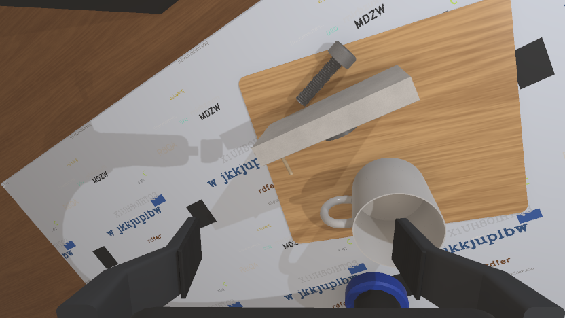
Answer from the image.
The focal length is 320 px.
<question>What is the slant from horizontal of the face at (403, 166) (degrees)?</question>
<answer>90 degrees</answer>
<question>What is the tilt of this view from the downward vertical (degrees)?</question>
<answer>25 degrees</answer>
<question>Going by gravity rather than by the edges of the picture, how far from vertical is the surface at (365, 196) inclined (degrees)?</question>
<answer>0 degrees</answer>
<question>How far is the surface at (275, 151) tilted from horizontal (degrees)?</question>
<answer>0 degrees</answer>
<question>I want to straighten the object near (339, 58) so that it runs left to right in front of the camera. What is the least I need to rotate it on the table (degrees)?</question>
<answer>50 degrees</answer>
